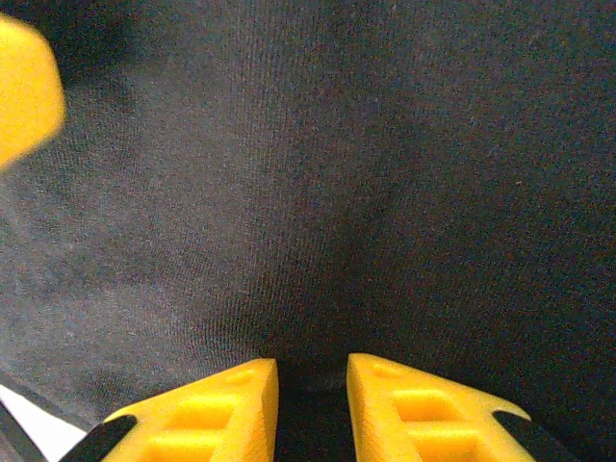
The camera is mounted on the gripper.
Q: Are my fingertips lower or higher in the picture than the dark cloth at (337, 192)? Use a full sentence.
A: The fingertips are lower in the picture.
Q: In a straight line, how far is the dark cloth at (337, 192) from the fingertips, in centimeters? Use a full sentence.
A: Distance from the claw tips to the dark cloth at (337, 192) is estimated at 4.7 cm.
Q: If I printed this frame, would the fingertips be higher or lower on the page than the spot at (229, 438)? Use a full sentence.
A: In the frame, the fingertips appear higher than the spot at (229, 438).
